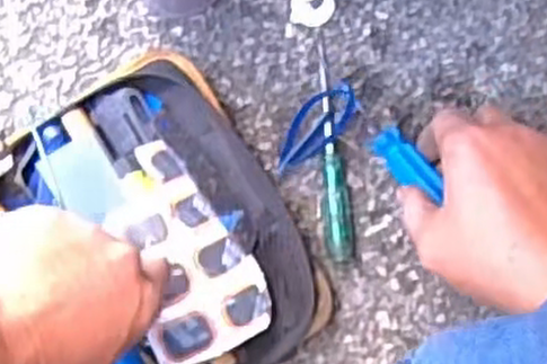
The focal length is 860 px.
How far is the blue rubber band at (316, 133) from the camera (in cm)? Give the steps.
Opposite edges: (277, 164), (356, 96)
True size across the view ~ 6.4 cm
Apparent size = sqrt((356 - 277)**2 + (164 - 96)**2) = 104 px
Distance = focal length * true size / apparent size = 860 * 6.4 / 104 = 52.9 cm
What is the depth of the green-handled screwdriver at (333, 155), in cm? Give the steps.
Opposite edges: (320, 30), (342, 263)
True size across the view ~ 14.3 cm
Apparent size = sqrt((342 - 320)**2 + (263 - 30)**2) = 234 px
Distance = focal length * true size / apparent size = 860 * 14.3 / 234 = 52.6 cm
